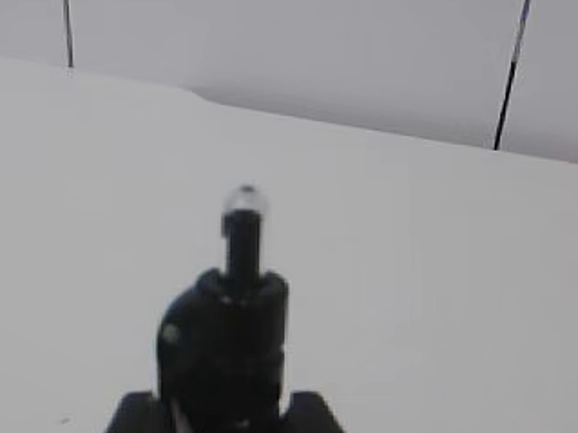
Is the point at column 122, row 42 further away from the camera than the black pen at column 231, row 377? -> yes
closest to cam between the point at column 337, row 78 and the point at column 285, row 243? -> the point at column 285, row 243
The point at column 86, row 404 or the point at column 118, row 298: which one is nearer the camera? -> the point at column 86, row 404
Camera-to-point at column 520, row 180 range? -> about 27 in
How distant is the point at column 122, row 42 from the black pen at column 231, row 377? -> about 29 in
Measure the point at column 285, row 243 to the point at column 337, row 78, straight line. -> about 8 in
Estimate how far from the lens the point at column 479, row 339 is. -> about 20 in
